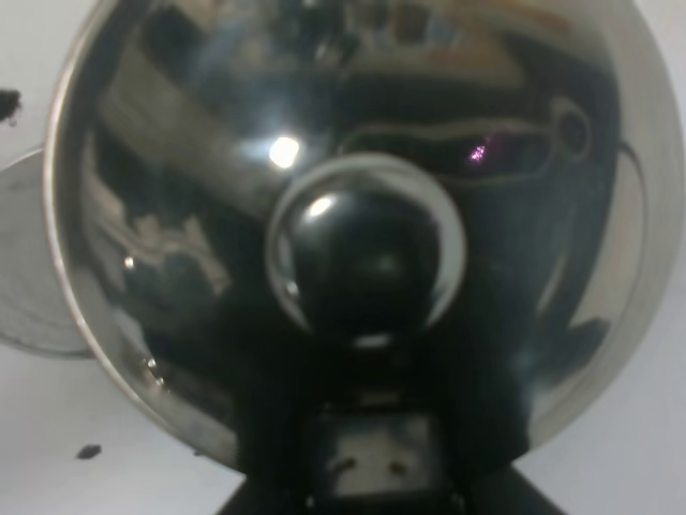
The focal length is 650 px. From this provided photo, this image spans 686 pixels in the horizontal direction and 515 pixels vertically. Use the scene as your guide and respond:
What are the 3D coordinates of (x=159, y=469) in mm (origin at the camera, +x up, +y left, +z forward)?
(-106, 94, 333)

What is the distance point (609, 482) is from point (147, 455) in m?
0.30

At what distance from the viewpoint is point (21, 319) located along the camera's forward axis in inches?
9.19

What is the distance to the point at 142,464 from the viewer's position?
0.32 meters

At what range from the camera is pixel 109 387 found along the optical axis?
280 millimetres

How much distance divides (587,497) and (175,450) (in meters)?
0.28

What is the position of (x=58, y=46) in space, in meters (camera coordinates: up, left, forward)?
(0.059, 0.080, 0.184)

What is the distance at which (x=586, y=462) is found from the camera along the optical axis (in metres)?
0.44

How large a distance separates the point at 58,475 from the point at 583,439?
1.065 ft

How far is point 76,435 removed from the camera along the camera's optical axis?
0.953ft

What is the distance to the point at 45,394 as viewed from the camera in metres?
0.27

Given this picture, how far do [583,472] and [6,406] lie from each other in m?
0.36

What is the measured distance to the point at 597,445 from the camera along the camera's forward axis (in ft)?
1.44

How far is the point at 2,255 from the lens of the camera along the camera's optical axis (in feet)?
0.70

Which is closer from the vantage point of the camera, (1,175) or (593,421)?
(1,175)

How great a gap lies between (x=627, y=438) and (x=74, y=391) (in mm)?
339

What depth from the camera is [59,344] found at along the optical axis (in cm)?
24.9

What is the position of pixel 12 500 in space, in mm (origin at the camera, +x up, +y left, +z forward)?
(-110, 152, 301)

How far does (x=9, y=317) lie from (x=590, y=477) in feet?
1.23

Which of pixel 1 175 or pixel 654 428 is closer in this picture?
pixel 1 175
